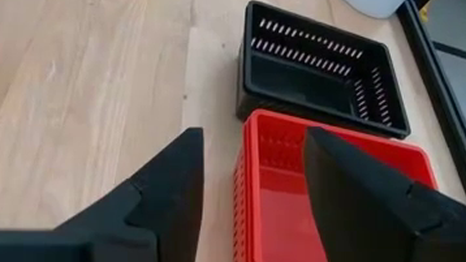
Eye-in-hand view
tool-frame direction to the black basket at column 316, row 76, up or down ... down
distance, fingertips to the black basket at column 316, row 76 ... 35cm
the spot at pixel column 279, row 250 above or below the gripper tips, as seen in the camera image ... below
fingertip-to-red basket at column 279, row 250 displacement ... 4cm to the right; 18cm down; 15cm forward
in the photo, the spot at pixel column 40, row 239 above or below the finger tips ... below
